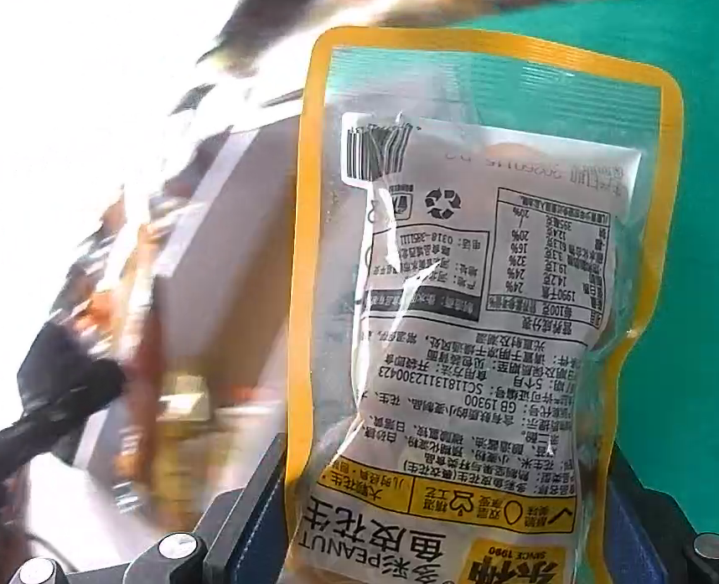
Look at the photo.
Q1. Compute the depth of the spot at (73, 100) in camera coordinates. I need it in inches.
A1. 68.6 inches

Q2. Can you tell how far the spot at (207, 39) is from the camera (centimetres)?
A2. 151.6 centimetres

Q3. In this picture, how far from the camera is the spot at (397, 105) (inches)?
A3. 4.5 inches

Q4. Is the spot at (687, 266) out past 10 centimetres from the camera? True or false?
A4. true

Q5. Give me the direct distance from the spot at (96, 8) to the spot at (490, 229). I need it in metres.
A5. 2.133 metres

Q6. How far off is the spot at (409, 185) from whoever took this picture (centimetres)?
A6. 10.9 centimetres

